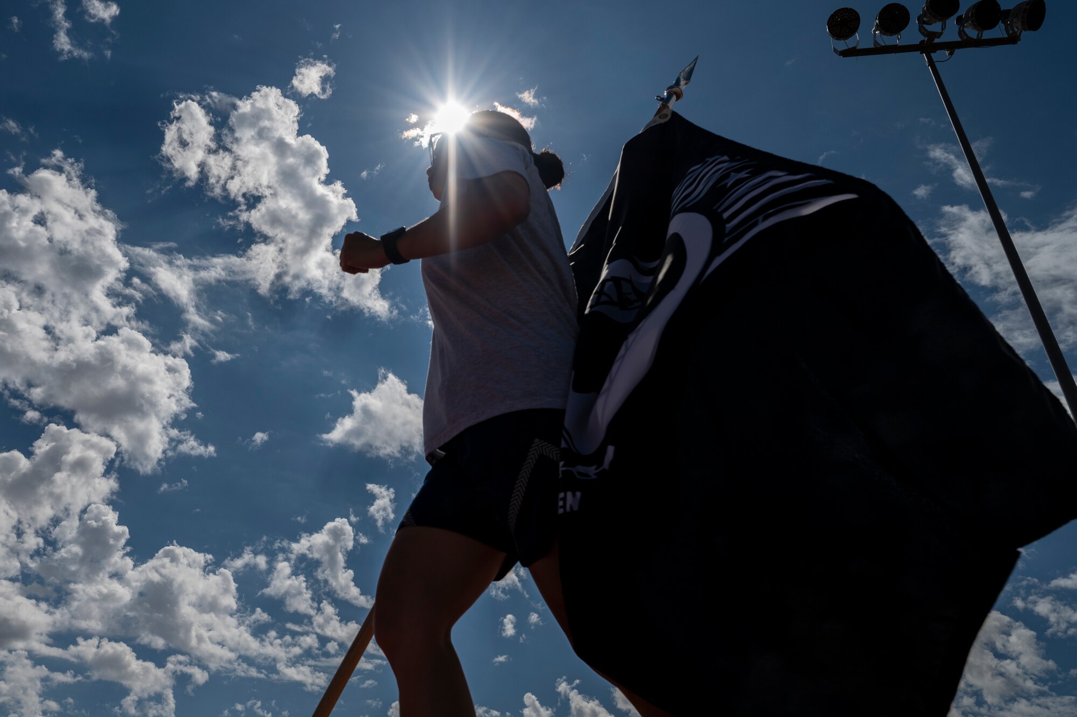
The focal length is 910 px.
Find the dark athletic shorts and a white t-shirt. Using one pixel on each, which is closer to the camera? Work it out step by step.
Dark athletic shorts: pixel (496, 486), depth ≈ 160.5 cm
White t-shirt: pixel (499, 309), depth ≈ 184.6 cm
Compare the depths: 160.5 < 184.6
Closer to the camera: dark athletic shorts
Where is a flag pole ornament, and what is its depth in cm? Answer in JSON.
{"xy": [674, 91], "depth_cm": 222.8}
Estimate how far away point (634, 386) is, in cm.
148.2
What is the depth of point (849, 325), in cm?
137.9
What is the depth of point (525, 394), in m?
1.686
